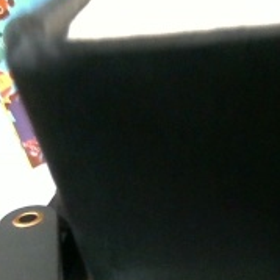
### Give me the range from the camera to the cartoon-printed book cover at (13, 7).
0.335 m

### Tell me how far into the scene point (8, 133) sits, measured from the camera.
0.472 m

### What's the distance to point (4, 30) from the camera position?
0.337 m

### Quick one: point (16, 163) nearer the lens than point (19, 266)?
no

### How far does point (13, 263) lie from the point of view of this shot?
0.062 m

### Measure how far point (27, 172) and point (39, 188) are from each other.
0.037 m

